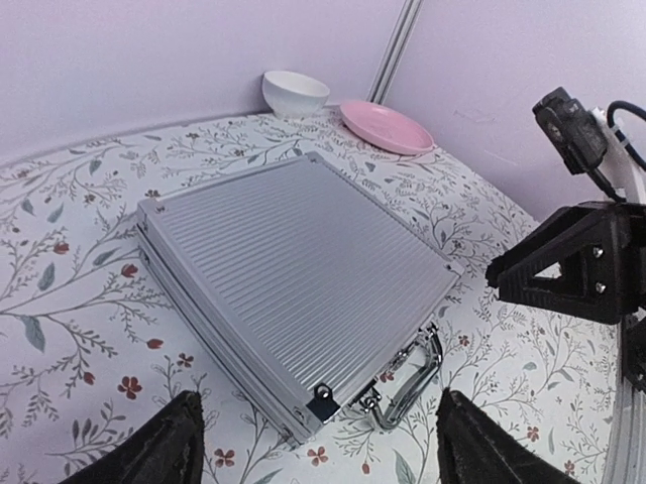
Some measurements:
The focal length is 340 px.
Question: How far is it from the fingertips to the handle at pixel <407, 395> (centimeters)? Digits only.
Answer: 18.3

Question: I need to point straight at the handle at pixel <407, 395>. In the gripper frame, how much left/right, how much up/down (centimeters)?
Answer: 6.8 to the right, 13.2 down

